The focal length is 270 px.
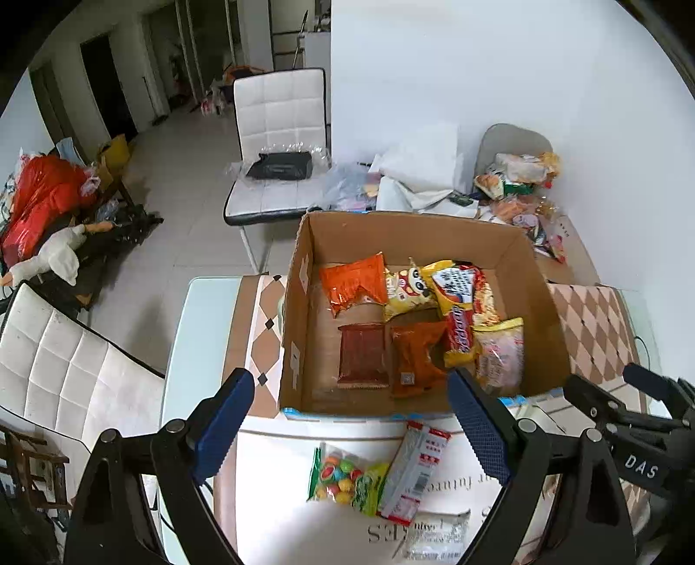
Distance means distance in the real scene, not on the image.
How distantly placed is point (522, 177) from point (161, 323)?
1.674 metres

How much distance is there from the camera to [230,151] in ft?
5.990

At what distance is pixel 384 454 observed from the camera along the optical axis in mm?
283

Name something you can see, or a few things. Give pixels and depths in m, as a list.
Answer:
- box [299,313]: 0.316 m
- candy bag [342,476]: 0.251 m

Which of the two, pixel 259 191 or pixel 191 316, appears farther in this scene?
pixel 259 191

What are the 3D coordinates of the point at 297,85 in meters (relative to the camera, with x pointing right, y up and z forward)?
(-0.203, 0.824, 0.791)

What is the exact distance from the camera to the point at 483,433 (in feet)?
0.240

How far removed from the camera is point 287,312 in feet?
0.874

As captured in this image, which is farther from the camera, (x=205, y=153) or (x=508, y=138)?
(x=205, y=153)

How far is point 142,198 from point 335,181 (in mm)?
1829

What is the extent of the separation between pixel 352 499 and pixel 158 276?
1.479m

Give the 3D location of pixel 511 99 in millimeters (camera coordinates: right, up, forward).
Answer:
(582, 707, 628)

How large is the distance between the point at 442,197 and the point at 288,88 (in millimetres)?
739

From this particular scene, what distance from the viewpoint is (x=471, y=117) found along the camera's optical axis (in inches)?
28.89

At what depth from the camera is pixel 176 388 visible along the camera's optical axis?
0.313 m

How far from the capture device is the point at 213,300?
0.383 meters

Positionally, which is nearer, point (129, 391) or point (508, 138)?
point (129, 391)

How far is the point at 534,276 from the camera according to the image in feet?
1.012
